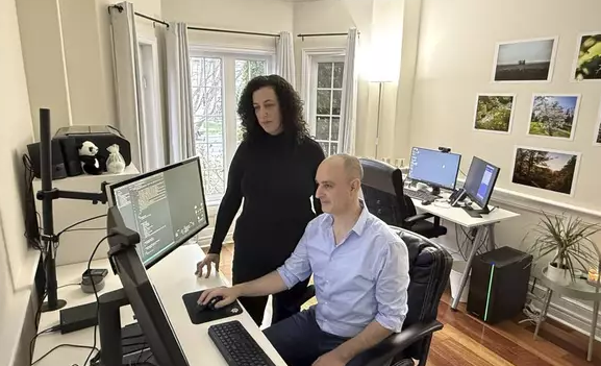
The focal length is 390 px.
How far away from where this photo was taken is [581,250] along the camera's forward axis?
286cm

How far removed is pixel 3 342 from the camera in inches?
44.7

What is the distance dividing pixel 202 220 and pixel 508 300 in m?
2.42

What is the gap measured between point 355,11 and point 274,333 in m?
3.42

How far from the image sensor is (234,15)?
3.89m

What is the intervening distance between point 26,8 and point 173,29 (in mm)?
1649

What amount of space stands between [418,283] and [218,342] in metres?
0.83

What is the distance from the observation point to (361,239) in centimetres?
146

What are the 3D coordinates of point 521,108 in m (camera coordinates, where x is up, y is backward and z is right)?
(0.59, -3.17, 1.76)

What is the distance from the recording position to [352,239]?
1487 millimetres

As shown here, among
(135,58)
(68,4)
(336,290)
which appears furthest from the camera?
(135,58)

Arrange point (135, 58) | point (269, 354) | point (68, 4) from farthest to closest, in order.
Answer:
point (135, 58)
point (68, 4)
point (269, 354)

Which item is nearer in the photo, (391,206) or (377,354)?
(377,354)

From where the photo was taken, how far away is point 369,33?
400cm

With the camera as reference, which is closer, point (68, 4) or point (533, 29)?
point (68, 4)

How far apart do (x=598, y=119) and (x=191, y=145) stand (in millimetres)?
3224

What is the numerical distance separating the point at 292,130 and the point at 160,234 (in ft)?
2.35

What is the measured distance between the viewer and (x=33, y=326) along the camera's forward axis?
4.87ft

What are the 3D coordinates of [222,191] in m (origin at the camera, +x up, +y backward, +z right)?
(-0.09, -4.38, -0.88)

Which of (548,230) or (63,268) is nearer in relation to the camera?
(63,268)

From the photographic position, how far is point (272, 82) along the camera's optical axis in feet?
5.67

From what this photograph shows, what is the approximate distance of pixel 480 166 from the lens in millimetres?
3219

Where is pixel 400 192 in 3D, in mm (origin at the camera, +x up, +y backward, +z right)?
(-72, -3007, 761)
